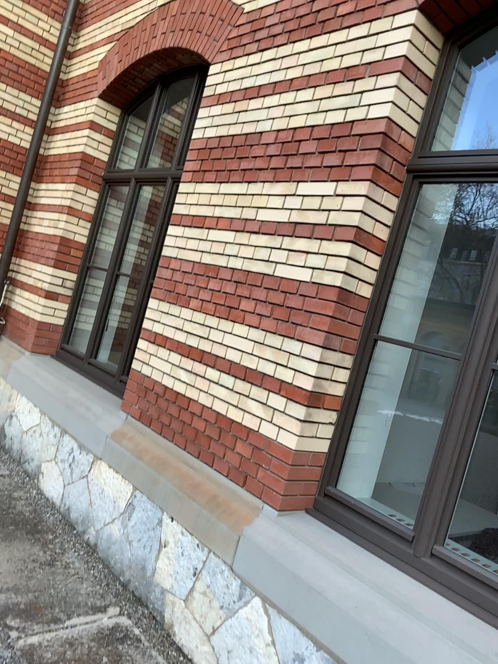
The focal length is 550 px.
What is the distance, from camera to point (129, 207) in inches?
178

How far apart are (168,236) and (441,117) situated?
1758 millimetres

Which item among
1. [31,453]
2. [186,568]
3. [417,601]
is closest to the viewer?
[417,601]

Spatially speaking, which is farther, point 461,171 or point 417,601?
point 461,171

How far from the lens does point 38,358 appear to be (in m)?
4.80

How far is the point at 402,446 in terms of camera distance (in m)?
4.54

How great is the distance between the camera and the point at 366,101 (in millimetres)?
2598

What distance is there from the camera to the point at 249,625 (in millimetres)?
2375

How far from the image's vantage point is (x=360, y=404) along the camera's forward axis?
9.02 ft

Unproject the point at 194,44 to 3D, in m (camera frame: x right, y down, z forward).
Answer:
(-0.38, -1.98, 3.88)

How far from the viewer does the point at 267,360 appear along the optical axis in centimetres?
276

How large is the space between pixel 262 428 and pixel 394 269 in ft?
3.33

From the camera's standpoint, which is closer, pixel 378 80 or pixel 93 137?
pixel 378 80

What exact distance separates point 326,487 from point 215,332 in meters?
1.02

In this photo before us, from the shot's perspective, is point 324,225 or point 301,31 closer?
point 324,225

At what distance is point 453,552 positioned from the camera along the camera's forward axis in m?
2.17

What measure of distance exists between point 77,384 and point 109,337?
0.48m

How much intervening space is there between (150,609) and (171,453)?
799 millimetres

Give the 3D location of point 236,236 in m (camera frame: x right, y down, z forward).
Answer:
(-0.07, -0.50, 3.07)

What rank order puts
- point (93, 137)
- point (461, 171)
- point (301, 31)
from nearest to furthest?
point (461, 171)
point (301, 31)
point (93, 137)

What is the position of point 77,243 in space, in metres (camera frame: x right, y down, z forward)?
(-1.53, -0.73, 4.95)

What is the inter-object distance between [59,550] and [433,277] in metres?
3.29

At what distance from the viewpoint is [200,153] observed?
347 centimetres
